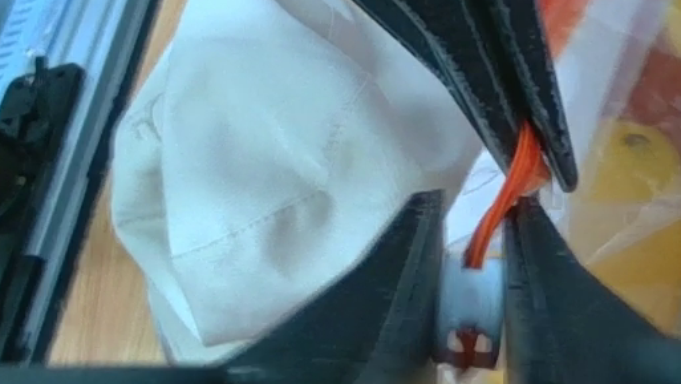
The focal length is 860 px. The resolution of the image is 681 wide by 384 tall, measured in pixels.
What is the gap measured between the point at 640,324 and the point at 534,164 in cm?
6.0

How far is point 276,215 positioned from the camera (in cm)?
32.0

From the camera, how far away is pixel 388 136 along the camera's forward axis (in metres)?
0.303

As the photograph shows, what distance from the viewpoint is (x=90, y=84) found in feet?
2.063

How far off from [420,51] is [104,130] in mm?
479

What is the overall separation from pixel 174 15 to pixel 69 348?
0.242 meters

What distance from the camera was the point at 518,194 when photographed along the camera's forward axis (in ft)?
0.459

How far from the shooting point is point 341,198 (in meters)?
0.313

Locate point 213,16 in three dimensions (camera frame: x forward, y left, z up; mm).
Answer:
(347, 49, 70)

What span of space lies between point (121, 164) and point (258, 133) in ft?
0.332

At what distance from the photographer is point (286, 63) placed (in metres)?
0.323

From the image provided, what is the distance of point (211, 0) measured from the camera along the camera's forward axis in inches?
13.83

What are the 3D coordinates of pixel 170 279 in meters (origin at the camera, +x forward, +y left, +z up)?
(0.377, 0.069, -0.036)

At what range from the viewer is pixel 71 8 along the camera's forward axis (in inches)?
27.24

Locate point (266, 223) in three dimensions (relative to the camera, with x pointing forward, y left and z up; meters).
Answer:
(0.321, 0.025, -0.011)

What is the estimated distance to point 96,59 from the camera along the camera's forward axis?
642 mm

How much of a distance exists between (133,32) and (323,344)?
0.598 m
